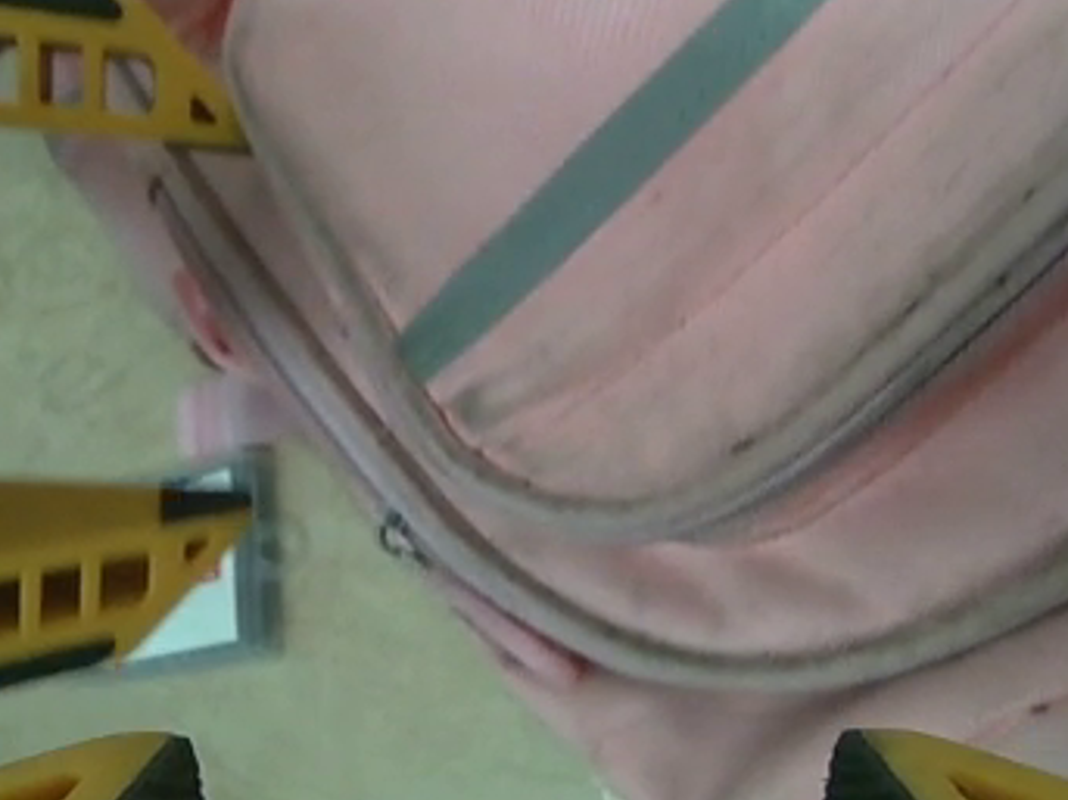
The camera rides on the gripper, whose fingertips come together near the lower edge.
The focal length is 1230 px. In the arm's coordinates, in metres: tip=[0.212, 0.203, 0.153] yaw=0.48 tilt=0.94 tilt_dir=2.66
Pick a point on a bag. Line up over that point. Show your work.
Bag: at (870, 85)
Going straight down, the gripper lands at: (837, 749)
Error right in the picture ≈ 0.012 m
Error up in the picture ≈ 0.076 m
Picture right, in the arm's axes = (cos(yaw), sin(yaw)) = (cos(0.48), sin(0.48)) = (0.887, 0.462)
Picture up, in the arm's axes = (-sin(yaw), cos(yaw)) = (-0.462, 0.887)
Move = error right × picture right + error up × picture up = 0.012 × (0.887, 0.462) + 0.076 × (-0.462, 0.887) = (-0.024, 0.073) m
New position = tip + move = (0.212, 0.203) + (-0.024, 0.073) = (0.188, 0.276) m
Length of the move = √((-0.024)² + 0.073²) = 0.077 m
Lined up to begin with (within 0.02 m)? 0.077 ≥ 0.02, so no
